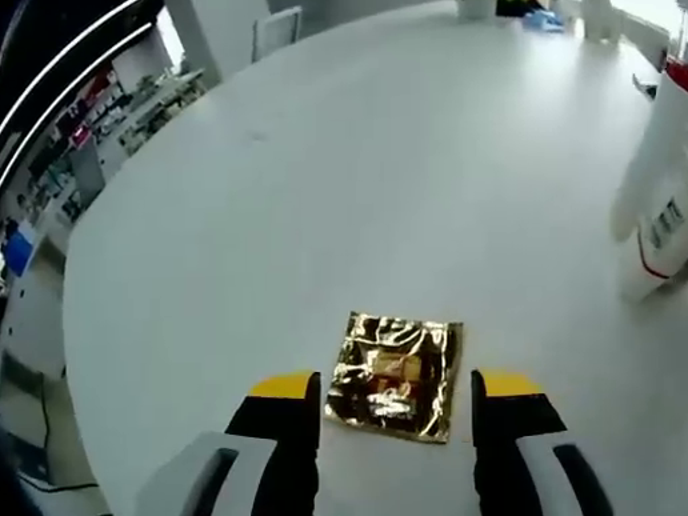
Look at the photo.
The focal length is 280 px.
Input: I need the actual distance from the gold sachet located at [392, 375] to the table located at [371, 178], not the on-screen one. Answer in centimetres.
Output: Approximately 15.1 centimetres.
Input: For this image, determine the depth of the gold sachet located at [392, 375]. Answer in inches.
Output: Around 5.2 inches.
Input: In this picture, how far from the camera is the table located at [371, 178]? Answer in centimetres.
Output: It's roughly 22.0 centimetres from the lens.
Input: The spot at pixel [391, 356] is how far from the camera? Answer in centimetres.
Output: 13.8 centimetres from the camera.
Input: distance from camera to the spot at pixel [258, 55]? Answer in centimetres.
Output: 78.2 centimetres.
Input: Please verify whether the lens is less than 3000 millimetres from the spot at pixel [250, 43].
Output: Yes
